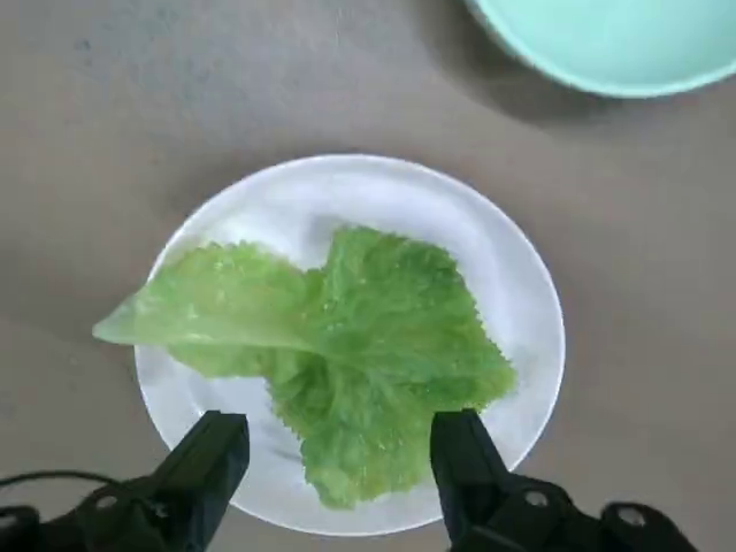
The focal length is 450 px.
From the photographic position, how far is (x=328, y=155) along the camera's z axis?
169 mm

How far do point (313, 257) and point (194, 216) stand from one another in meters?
0.05

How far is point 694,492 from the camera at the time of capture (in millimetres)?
244

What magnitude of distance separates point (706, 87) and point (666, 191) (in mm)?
42

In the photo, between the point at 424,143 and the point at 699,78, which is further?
the point at 424,143

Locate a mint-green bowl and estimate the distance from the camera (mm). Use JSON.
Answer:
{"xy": [611, 41], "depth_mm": 156}

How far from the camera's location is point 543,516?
87 millimetres

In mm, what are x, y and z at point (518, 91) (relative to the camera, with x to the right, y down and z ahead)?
(58, -75, 176)

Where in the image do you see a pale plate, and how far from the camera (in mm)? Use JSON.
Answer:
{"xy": [506, 277], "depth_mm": 193}

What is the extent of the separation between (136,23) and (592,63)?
16.7 cm

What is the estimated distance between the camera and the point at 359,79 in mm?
174

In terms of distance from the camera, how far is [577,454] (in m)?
0.23

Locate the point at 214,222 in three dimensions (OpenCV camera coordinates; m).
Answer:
(-0.063, -0.023, 0.178)

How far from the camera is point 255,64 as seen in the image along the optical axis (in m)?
0.17

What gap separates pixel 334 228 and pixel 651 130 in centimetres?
13.7

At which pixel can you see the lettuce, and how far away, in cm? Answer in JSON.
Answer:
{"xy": [335, 351], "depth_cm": 19.0}

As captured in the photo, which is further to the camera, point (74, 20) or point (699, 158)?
point (699, 158)

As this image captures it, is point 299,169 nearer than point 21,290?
Yes

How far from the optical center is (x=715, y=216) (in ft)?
0.64

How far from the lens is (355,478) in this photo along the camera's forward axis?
0.668 feet
